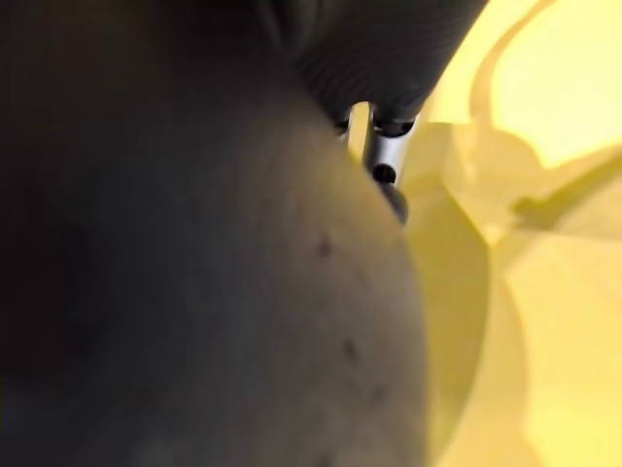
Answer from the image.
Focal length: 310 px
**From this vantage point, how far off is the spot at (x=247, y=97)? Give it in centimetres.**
approx. 5.2 centimetres

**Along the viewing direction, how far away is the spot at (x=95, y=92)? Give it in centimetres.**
approx. 3.6 centimetres

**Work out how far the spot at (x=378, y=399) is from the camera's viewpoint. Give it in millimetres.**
approx. 75 millimetres

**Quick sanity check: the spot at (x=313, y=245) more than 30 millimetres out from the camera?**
yes

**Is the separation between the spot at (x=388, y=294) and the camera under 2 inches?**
no

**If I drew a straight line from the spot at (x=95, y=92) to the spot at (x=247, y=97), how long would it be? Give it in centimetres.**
approx. 2.3 centimetres

